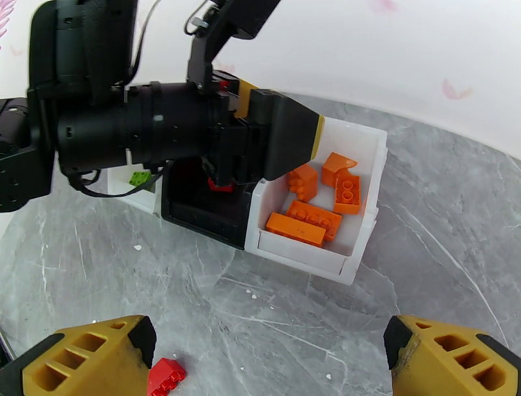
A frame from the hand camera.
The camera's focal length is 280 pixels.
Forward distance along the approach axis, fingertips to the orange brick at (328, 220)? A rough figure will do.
Roughly 21 centimeters.
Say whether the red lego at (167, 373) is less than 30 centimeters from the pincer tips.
yep
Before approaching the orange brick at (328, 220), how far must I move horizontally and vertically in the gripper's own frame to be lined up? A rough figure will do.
Move the gripper 7 centimeters right and 8 centimeters down.
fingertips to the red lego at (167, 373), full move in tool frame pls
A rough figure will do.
Measured from the fingertips in the gripper's frame, the red lego at (167, 373) lies 10 centimeters left, 17 centimeters down and 5 centimeters forward.
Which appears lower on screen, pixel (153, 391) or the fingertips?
Pixel (153, 391) is lower in the image.
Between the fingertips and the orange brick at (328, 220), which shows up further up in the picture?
The orange brick at (328, 220) is further up in the picture.
